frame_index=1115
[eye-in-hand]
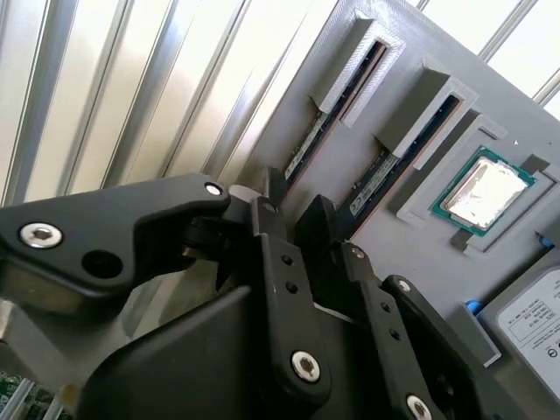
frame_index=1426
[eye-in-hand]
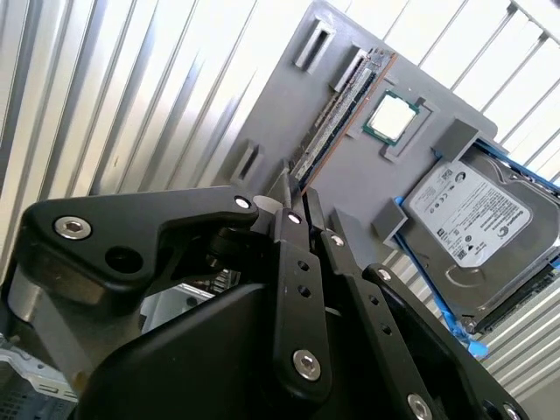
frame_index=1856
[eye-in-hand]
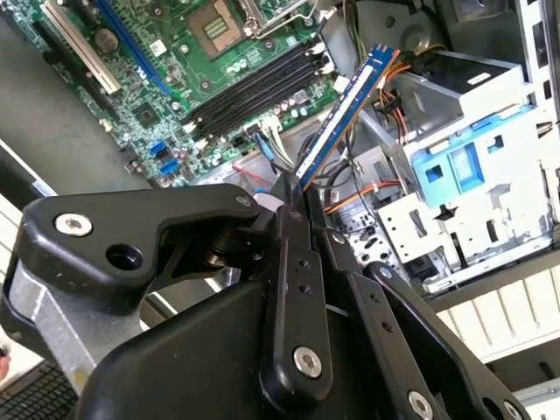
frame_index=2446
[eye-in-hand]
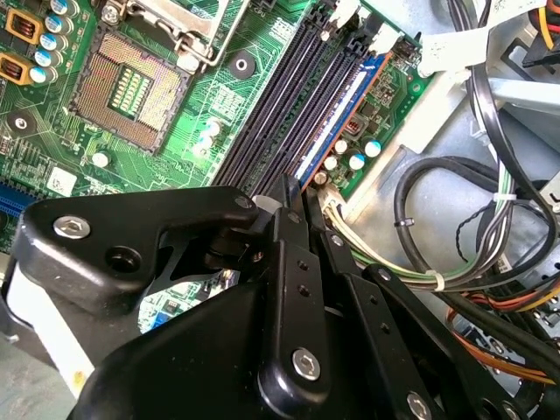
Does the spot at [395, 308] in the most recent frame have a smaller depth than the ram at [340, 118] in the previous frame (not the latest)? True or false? True
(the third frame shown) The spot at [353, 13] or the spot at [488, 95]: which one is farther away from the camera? The spot at [353, 13]
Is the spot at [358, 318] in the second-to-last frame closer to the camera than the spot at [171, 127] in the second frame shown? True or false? True
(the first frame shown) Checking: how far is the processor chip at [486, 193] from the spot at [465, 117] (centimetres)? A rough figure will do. Roughly 4 cm
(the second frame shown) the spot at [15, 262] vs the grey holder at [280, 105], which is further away The grey holder at [280, 105]
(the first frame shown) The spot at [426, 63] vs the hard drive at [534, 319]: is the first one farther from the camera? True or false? False
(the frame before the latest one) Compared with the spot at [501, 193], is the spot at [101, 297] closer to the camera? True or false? True
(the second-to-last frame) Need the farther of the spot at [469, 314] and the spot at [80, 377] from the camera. The spot at [469, 314]
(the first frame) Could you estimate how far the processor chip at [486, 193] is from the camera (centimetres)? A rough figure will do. Roughly 16 cm
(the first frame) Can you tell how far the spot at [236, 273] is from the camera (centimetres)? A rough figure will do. Roughly 10 cm
